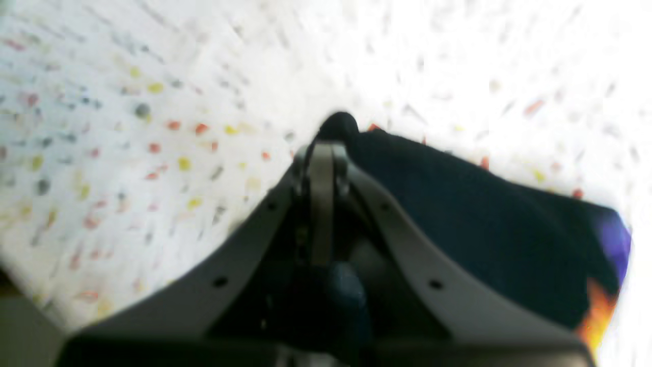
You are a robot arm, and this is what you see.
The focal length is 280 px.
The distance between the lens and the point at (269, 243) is 0.07 metres.
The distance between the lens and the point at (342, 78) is 0.22 metres.
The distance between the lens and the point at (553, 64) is 0.21 metres.
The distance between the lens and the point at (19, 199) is 0.23 metres.
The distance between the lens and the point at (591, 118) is 0.21 metres.
